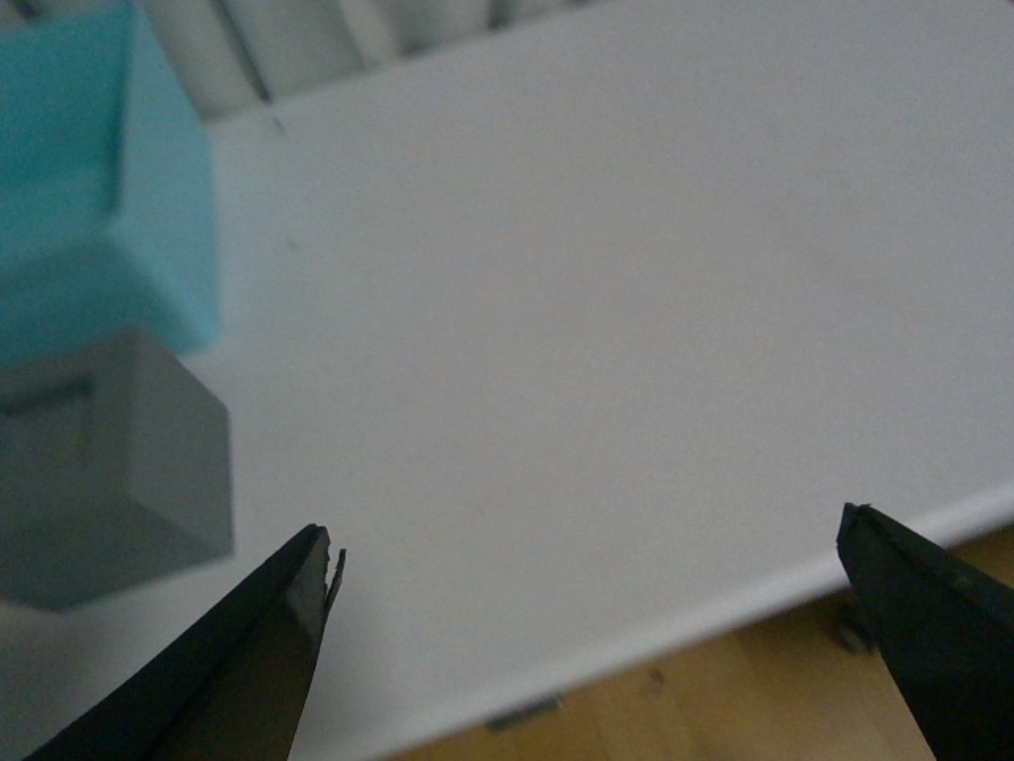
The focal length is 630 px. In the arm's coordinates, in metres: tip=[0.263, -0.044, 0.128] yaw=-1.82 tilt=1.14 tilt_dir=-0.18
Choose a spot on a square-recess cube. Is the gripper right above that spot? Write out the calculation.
Square-recess cube: at (114, 439)
Spot straight below the gripper: (594, 710)
Gap right in the image ≈ -0.185 m
Gap up in the image ≈ 0.088 m
Image right, in the arm's axes = (cos(yaw), sin(yaw)) = (cos(-1.82), sin(-1.82)) = (-0.247, -0.969)
Image up, in the arm's axes = (-sin(yaw), cos(yaw)) = (0.969, -0.247)
Move = gap right * image right + gap up * image up = -0.185 * (-0.247, -0.969) + 0.088 * (0.969, -0.247) = (0.131, 0.158) m
Target = tip + move = (0.263, -0.044) + (0.131, 0.158) = (0.394, 0.114) m
Length of the move = sqrt(0.131^2 + 0.158^2) = 0.205 m
Lined up (within 0.02 m)? 0.205 >= 0.02, so no
